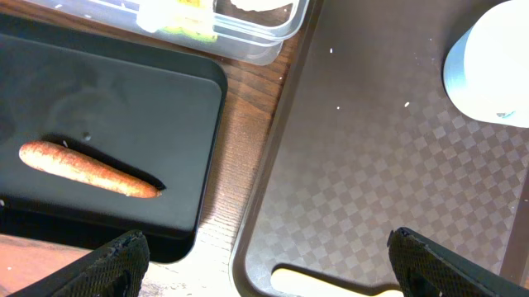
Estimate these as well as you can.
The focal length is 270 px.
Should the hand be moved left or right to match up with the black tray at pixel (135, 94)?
Left
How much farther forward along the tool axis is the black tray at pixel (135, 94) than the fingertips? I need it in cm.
20.1 centimeters
